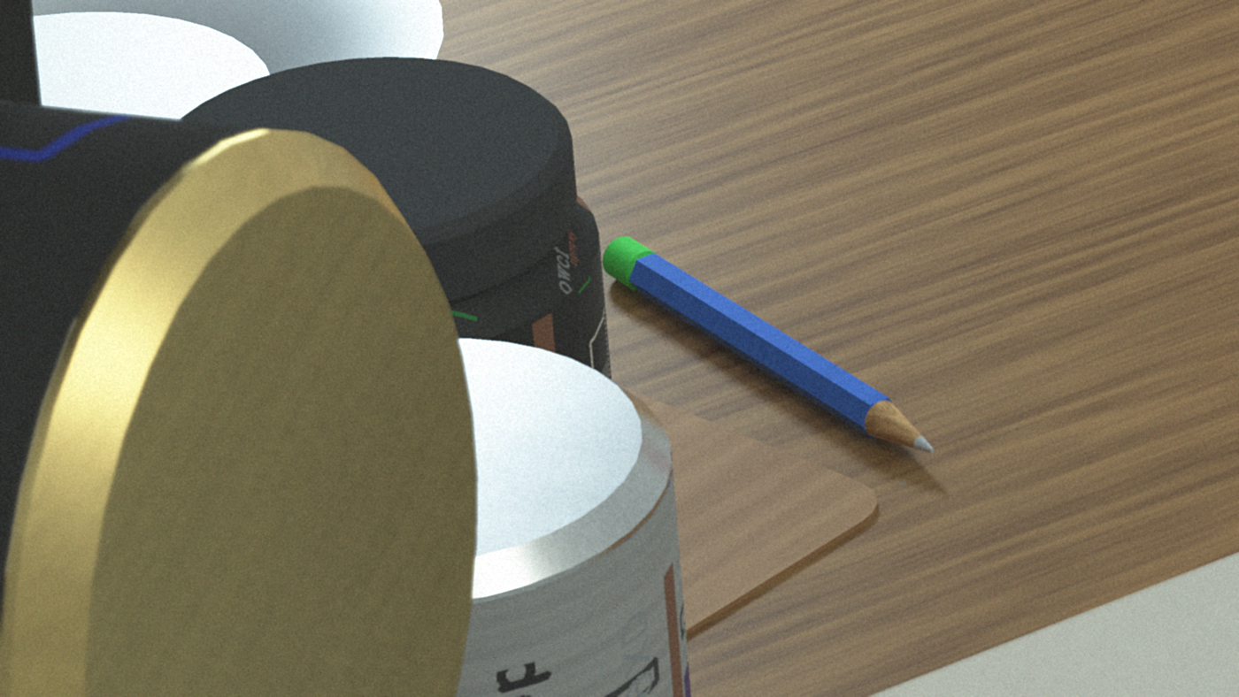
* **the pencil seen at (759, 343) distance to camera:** 40.4 inches
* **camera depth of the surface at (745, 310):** 40.8 inches
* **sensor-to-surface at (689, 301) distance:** 41.0 inches
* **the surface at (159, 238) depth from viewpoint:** 16.4 inches
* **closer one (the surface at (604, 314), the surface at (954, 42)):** the surface at (604, 314)
